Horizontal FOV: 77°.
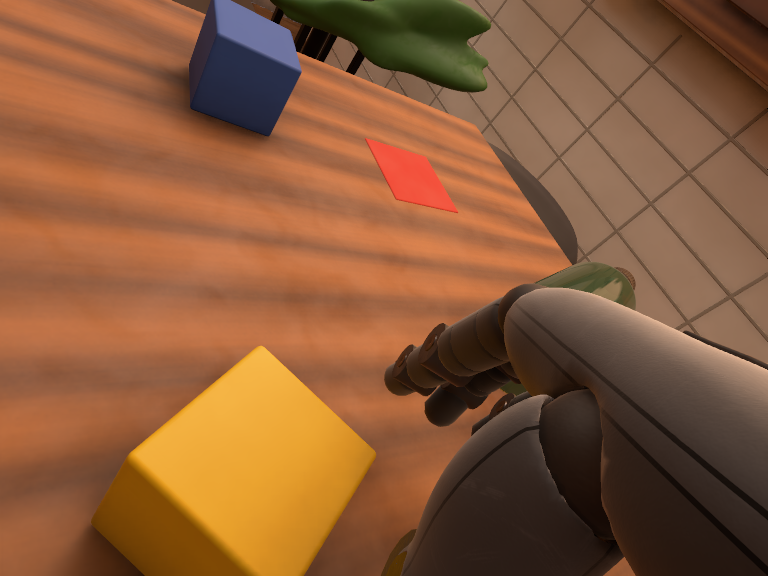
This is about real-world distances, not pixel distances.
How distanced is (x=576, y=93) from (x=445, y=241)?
43.33 inches

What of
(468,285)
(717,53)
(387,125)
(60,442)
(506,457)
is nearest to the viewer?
(506,457)

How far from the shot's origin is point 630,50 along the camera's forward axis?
116.7 cm

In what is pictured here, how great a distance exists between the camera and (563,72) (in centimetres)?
130.1

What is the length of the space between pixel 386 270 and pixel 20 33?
0.801 feet

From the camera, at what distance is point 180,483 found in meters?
0.121

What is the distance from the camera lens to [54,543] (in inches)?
5.63

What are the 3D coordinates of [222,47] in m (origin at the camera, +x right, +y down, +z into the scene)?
(-0.094, -0.140, 0.282)

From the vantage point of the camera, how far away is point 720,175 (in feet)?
3.321

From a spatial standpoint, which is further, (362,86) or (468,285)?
(362,86)

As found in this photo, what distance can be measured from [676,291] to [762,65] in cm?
45.5

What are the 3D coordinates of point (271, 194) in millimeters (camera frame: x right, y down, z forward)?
(-70, -58, 301)

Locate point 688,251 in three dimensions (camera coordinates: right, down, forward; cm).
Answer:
(66.2, -7.9, 105.1)

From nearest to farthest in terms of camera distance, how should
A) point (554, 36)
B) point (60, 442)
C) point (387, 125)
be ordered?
point (60, 442), point (387, 125), point (554, 36)

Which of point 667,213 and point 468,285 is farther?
point 667,213

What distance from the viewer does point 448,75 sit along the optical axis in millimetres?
1090

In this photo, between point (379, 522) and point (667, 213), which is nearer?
point (379, 522)

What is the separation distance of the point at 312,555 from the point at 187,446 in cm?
4.4

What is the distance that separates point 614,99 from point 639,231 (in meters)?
0.339

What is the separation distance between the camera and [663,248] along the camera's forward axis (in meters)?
1.090

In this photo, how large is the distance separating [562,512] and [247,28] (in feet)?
1.041

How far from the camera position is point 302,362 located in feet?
0.769

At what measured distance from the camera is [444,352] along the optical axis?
164mm
